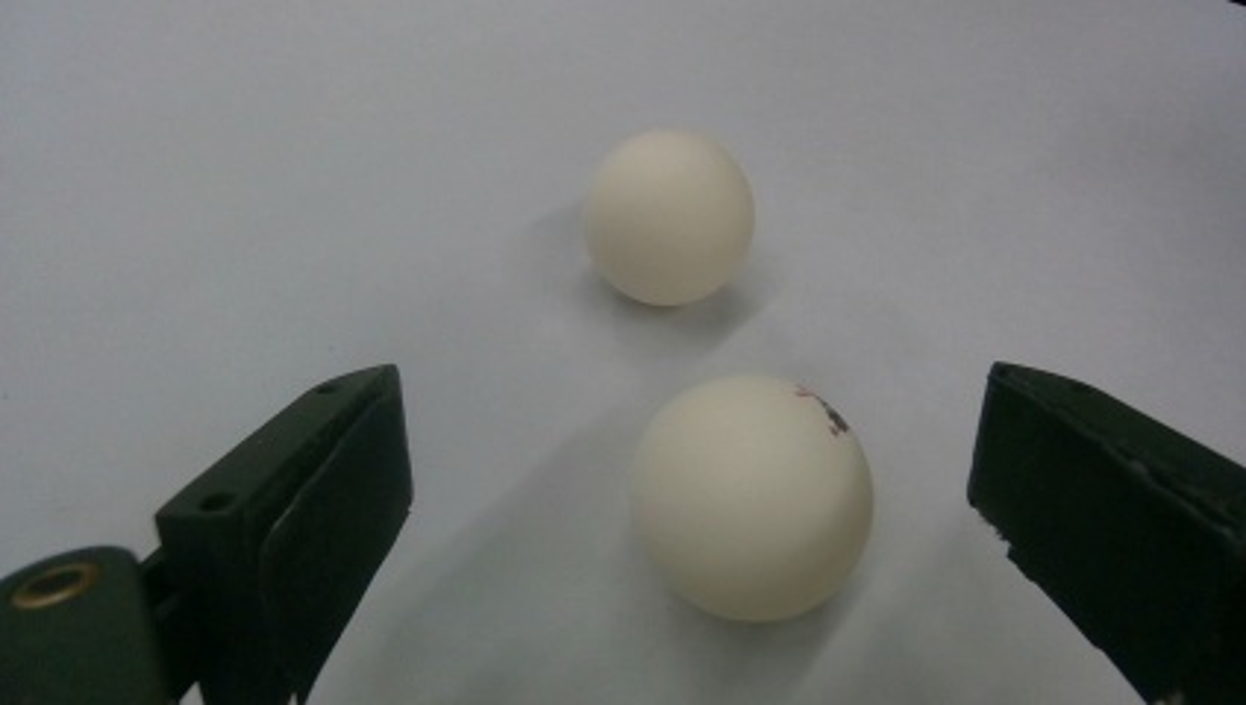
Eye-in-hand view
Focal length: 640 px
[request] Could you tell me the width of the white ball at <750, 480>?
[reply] about 3.6 cm
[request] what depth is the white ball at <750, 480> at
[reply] about 8.8 cm
